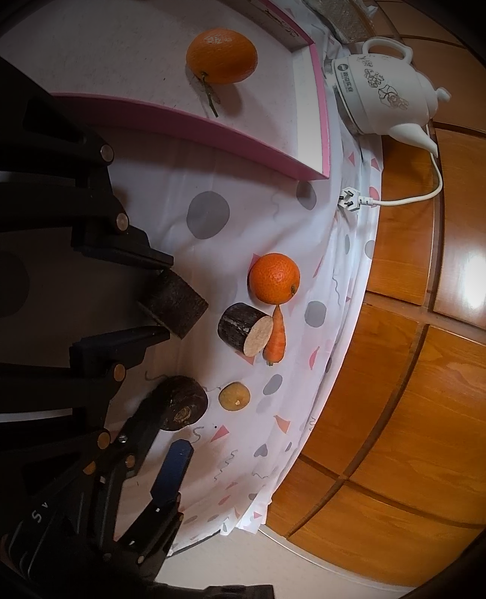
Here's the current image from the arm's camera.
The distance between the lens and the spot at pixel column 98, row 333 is 10.8 centimeters.
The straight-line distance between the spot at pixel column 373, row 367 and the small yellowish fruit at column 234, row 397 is 30.1 centimeters.
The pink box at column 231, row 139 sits 10.2 centimeters from the camera.
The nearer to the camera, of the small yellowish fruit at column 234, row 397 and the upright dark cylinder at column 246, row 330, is the upright dark cylinder.
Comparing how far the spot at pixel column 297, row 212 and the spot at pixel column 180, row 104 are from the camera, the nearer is the spot at pixel column 180, row 104.
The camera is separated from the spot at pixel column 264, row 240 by 17.4 centimeters.
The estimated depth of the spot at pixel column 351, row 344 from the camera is 37.4 centimeters.
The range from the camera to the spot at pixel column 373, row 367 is 33.9 centimeters.
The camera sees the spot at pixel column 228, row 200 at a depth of 13.9 centimeters.
